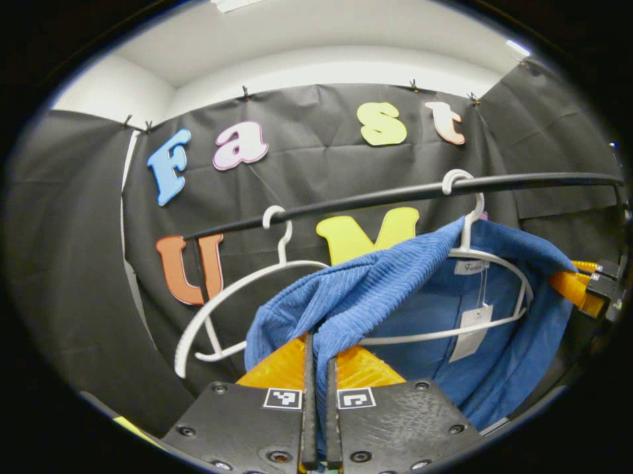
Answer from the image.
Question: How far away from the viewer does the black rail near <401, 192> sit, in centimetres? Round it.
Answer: Around 20 cm

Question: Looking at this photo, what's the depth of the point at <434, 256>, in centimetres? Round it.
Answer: Around 13 cm

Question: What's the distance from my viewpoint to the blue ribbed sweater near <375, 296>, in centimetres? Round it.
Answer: Around 12 cm

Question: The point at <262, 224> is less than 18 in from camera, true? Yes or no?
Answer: Yes

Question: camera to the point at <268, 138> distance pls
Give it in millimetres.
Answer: Around 651 mm

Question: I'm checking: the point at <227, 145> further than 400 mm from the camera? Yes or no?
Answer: Yes

